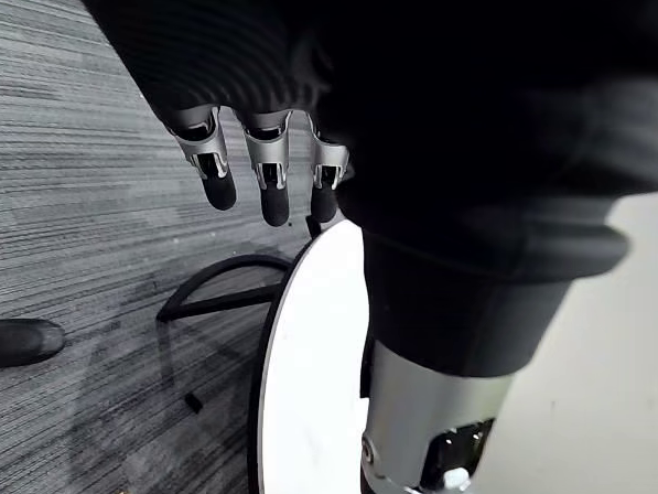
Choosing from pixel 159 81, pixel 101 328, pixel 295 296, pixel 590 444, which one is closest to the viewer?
pixel 159 81

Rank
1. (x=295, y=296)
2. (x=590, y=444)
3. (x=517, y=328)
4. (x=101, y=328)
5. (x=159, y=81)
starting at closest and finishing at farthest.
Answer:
(x=517, y=328)
(x=159, y=81)
(x=295, y=296)
(x=101, y=328)
(x=590, y=444)

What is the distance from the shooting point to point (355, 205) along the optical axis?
65 mm

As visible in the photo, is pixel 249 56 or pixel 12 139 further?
pixel 12 139

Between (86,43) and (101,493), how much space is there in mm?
817

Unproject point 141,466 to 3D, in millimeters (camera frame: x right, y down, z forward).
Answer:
(-337, 396, 594)

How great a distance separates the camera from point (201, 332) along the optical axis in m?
0.735

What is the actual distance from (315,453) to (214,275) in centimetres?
48.4

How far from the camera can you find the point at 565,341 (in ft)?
2.796

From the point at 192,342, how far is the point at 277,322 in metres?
0.403

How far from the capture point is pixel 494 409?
69 millimetres

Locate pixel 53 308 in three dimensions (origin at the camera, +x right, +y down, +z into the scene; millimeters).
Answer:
(-449, 101, 553)

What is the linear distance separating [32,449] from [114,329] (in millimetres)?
201

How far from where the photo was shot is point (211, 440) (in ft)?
2.298

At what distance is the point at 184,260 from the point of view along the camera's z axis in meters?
0.740

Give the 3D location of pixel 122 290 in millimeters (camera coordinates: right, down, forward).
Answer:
(-386, 83, 635)

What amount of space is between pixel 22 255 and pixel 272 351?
45.7 centimetres

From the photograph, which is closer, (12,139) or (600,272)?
(600,272)

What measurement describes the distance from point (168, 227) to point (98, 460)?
1.429 ft

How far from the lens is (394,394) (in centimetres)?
7.1

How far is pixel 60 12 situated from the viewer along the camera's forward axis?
647 millimetres

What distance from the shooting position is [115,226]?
0.648m

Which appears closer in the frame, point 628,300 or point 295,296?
point 295,296
